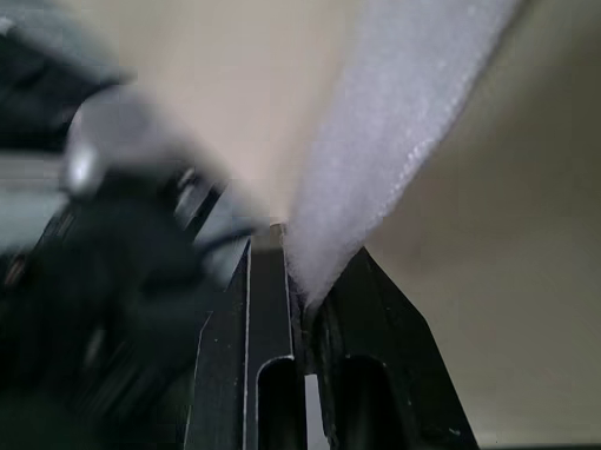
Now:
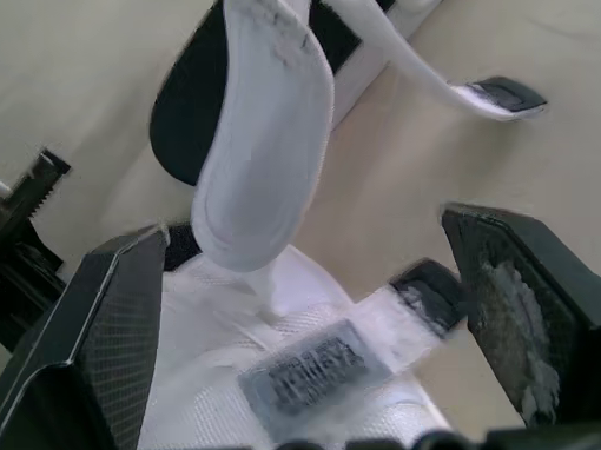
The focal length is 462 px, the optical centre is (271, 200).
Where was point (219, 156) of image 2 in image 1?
moved
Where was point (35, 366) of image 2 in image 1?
on the gripper
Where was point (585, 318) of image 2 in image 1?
on the gripper
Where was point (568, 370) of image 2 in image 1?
on the gripper
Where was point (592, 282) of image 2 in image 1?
on the gripper
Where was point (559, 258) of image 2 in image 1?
on the gripper
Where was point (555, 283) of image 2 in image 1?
on the gripper
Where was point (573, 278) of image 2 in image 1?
on the gripper
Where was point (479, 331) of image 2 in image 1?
on the gripper
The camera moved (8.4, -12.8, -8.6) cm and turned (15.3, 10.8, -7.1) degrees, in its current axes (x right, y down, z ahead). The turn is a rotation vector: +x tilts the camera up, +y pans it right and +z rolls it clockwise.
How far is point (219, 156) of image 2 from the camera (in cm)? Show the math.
Same point in image 1: it moved, so can't triangulate
Depth by eye ≈ 12.0 cm
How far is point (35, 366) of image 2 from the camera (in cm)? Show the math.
Same point in image 1: it moves with the camera, so can't triangulate
Depth by eye ≈ 5.9 cm
